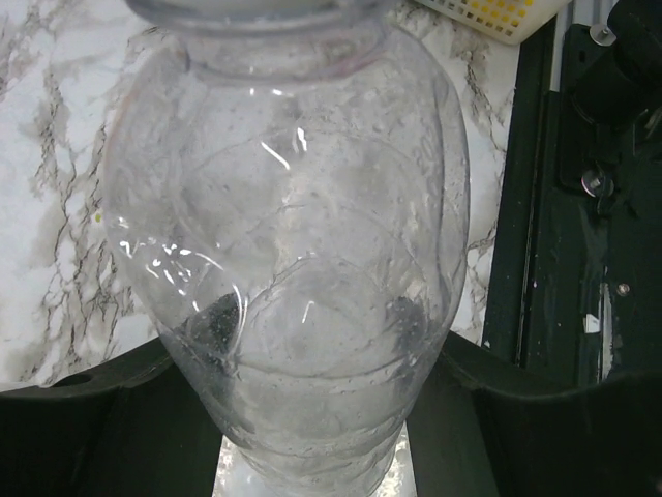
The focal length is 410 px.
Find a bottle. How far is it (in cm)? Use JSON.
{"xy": [286, 183], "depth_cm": 34.1}
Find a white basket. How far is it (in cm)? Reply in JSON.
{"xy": [509, 21], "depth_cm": 38.1}
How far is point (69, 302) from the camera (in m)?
0.30
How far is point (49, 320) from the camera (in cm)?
29.7
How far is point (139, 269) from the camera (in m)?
0.31
